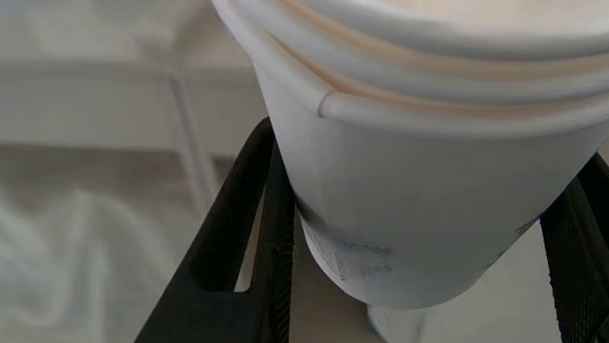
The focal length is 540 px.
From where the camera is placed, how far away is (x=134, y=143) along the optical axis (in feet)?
1.82

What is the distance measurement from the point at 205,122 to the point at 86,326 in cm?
47.6

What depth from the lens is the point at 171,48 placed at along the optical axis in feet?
1.54

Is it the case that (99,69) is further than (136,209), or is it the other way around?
(136,209)

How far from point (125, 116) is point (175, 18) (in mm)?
112

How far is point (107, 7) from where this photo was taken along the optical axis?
0.60 meters

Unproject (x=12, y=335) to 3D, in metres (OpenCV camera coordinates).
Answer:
(-0.435, 0.244, 0.884)

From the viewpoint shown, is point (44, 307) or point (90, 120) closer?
point (90, 120)

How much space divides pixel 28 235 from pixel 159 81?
466 mm

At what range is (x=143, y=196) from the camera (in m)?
0.80

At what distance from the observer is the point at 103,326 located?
828mm

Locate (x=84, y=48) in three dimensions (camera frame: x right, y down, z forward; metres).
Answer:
(-0.196, -0.112, 0.513)

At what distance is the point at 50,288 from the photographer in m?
0.86

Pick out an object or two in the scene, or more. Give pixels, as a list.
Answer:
- cup (442, 204)

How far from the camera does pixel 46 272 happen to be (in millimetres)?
855

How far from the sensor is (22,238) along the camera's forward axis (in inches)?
33.32

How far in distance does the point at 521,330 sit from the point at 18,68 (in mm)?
633
